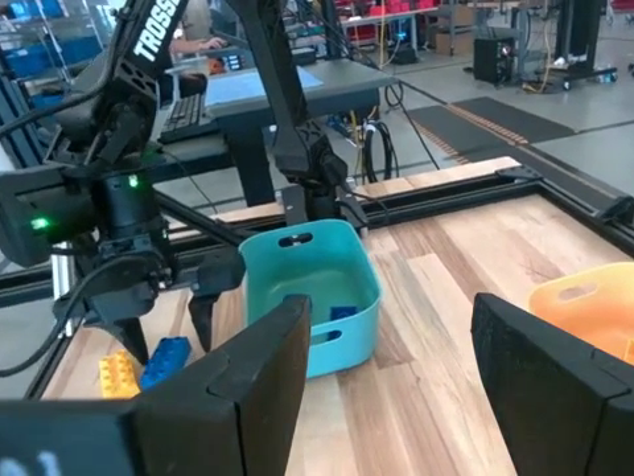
For a straight-on approach to the yellow block seen at (118, 374), what lateral and vertical repositioning does the gripper need first?
[A] left: 26.0 cm, down: 23.6 cm
[B] left: 26.0 cm, up: 23.6 cm
[C] right: 26.0 cm, up: 23.6 cm
[D] right: 26.0 cm, down: 23.6 cm
[A]
Operator question: is the blue block seen at (168, 357) on the right of the gripper?
[A] No
[B] Yes
[A]
Along the gripper's axis, how far is the yellow block seen at (118, 374) ahead of the jaws?
[A] 27.7 cm
[B] 13.2 cm
[A]
How far should the end effector advance along its axis to be level with the blue block seen at (168, 357)?
[A] 27.2 cm
[B] 12.5 cm
[C] 59.2 cm
[A]
